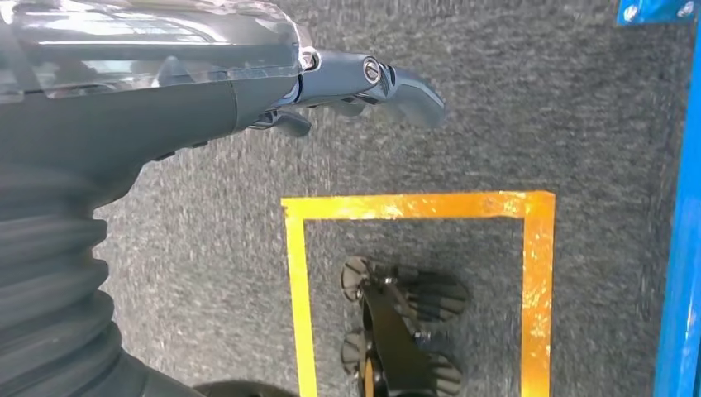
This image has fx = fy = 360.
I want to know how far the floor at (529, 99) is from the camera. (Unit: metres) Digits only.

0.386

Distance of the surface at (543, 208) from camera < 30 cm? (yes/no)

No.

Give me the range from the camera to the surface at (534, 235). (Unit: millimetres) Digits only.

403

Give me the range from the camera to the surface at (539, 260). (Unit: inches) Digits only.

15.9

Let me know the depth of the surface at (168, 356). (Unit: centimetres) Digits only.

60.1

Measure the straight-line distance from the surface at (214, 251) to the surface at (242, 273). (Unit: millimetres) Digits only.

58

